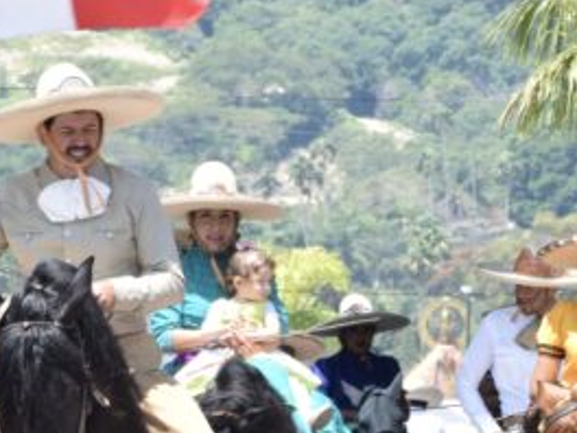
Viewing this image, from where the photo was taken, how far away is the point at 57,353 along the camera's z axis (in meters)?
10.7

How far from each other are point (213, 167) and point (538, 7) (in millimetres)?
22352

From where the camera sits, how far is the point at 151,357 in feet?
39.3

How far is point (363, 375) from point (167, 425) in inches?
273

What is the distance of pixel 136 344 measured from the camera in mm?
11945

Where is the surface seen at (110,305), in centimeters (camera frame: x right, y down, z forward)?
(-62, 31, 1156)

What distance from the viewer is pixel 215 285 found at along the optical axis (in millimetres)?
15912

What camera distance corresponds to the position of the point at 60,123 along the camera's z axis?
12271 millimetres

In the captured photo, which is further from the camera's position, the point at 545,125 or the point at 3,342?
the point at 545,125

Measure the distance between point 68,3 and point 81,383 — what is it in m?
1.74

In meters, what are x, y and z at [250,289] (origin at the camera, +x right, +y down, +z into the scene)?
(-0.17, 0.33, 15.21)

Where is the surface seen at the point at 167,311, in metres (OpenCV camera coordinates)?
(-0.56, 0.44, 15.34)

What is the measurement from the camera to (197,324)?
50.8 feet

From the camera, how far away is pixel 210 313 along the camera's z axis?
15.1 m

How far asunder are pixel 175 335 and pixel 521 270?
4.43m

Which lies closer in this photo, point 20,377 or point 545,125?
point 20,377

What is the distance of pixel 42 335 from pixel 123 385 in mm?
506

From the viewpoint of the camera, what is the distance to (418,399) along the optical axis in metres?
21.1

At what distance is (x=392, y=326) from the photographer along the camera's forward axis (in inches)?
748

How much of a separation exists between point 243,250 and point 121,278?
3653mm
